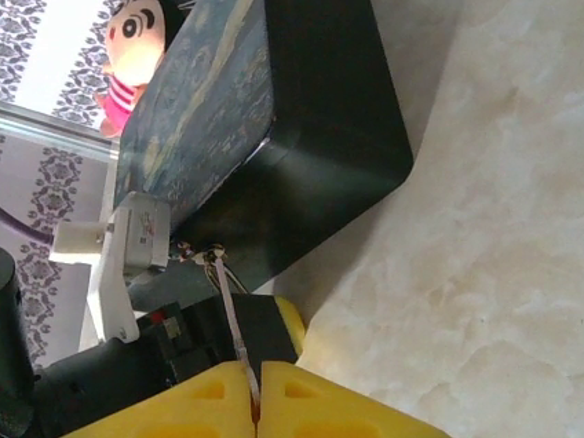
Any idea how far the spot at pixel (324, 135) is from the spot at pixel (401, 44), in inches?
About 3.9 inches.
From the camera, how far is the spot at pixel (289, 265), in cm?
The camera is 35.1 centimeters from the spot at pixel (289, 265).
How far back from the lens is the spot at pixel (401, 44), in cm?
Estimated at 31.0 centimeters.
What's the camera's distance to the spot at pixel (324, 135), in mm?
Looks like 248 millimeters.
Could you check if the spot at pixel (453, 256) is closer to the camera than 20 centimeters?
nope
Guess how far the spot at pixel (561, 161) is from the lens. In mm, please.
214 millimeters from the camera.
